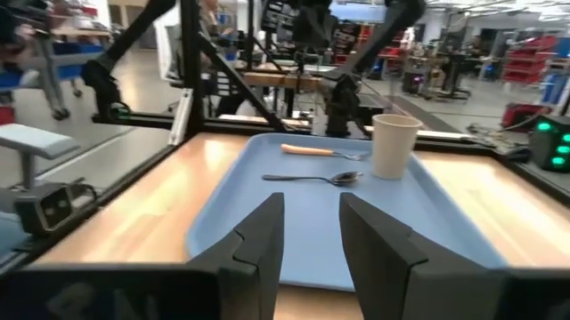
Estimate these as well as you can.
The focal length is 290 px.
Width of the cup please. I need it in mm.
About 66 millimeters.
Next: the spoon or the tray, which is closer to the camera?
The tray.
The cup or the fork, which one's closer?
The cup.
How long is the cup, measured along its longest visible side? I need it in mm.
About 115 millimeters.
